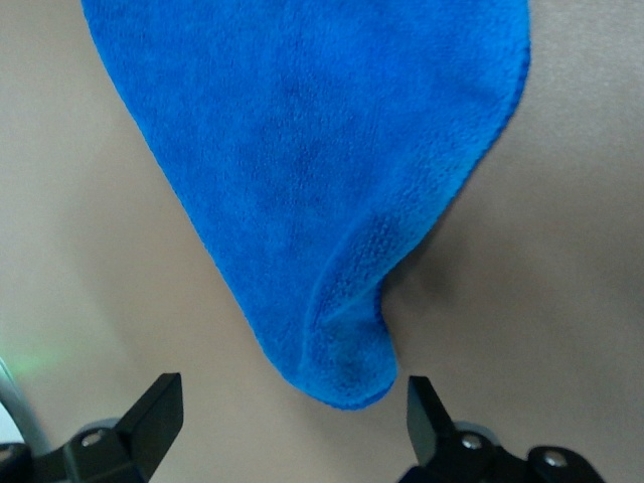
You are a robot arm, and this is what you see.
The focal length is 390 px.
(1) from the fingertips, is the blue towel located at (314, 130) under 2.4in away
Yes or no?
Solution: no
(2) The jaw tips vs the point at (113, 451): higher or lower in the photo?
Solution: higher
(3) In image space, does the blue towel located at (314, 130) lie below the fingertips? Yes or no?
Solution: no
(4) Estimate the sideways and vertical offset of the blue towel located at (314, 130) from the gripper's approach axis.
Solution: right 0.3in and up 4.2in
